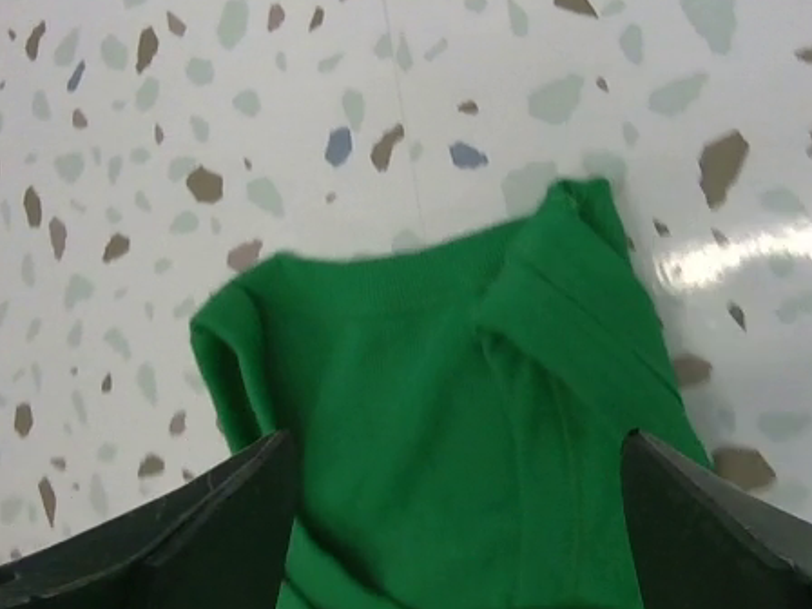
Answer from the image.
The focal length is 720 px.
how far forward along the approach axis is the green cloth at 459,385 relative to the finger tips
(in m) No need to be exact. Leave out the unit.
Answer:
0.09
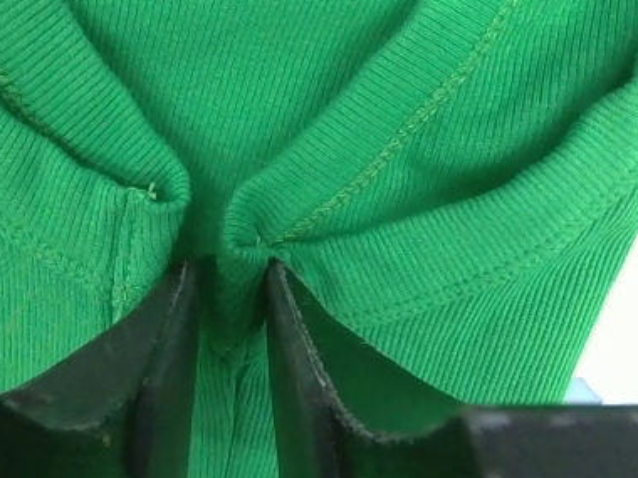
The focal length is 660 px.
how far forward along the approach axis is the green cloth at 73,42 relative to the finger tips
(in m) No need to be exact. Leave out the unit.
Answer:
0.03
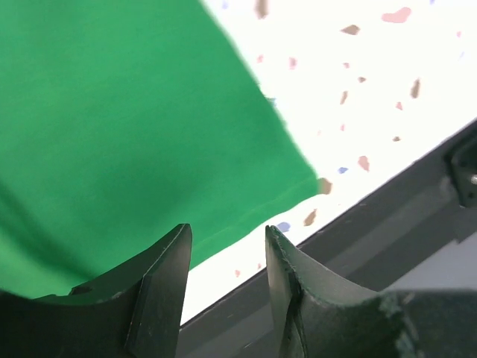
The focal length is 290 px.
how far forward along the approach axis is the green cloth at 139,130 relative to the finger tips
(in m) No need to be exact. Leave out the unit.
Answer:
0.07
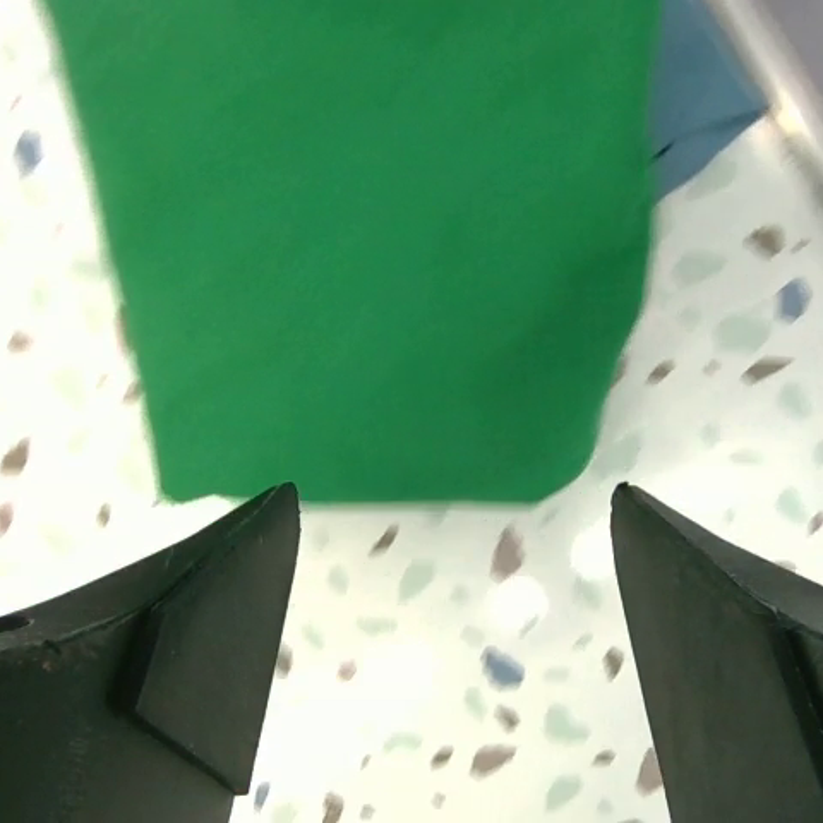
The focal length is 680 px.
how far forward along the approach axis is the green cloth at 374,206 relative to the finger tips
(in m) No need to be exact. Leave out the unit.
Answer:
0.10
